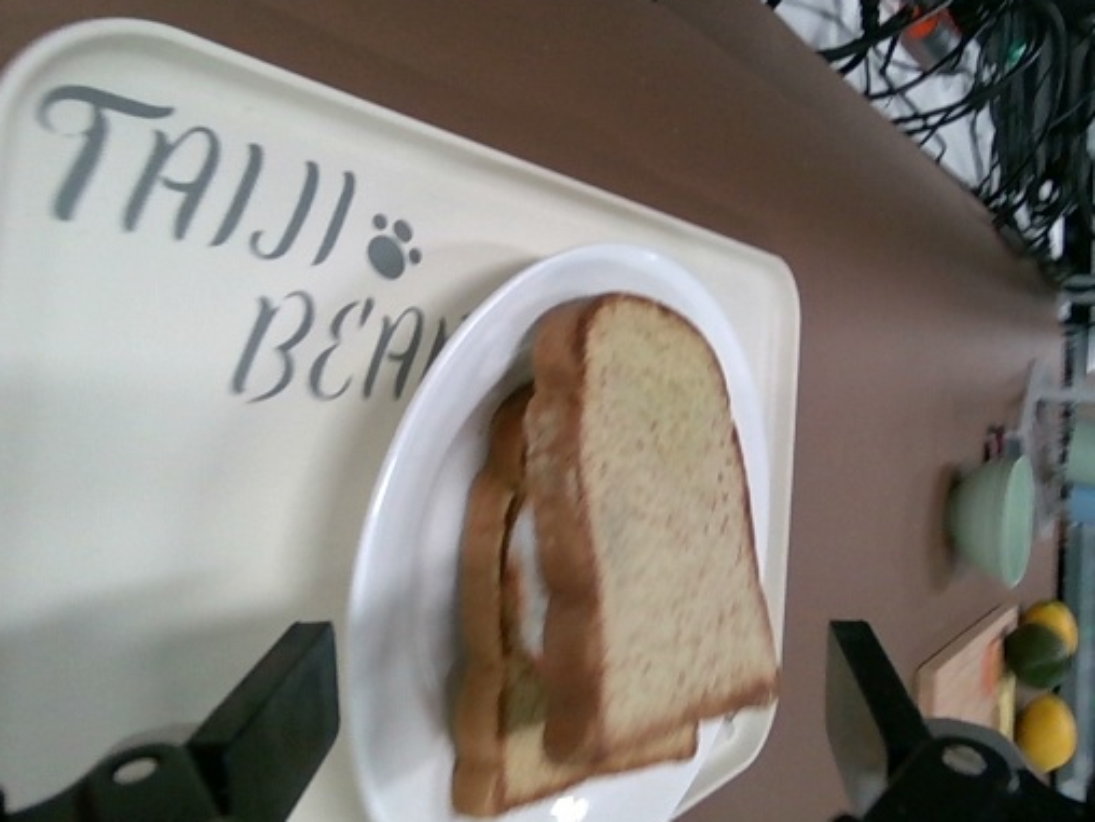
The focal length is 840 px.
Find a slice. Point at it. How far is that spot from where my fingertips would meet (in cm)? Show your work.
Where the fingertips would meet: at (584, 640), depth ≈ 16.4 cm
Slice: at (656, 633), depth ≈ 24.4 cm
Forward = object depth - fingertip depth = 24.4 - 16.4 = 8.0 cm
Right of the fingertips ≈ 1.6 cm
Down from the fingertips ≈ 2.8 cm
Total distance = sqrt(forward^2 + right^2 + down^2) = sqrt(8.0^2 + 1.6^2 + 2.8^2) = 8.6 cm
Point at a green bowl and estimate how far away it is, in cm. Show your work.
Location: (990, 510)
Edges: (990, 462), (990, 572)
Apparent size = 572 - 462 = 110 px
True size ≈ 10.0 cm
Depth = focal length * true size / apparent size = 840 * 10.0 / 110 = 76.4 cm
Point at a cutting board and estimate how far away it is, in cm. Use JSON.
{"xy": [962, 682], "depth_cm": 77.7}
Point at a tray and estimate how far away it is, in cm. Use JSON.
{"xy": [225, 259], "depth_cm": 21.2}
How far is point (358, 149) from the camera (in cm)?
24.4
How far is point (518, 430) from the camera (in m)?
0.269
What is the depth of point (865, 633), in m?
0.142
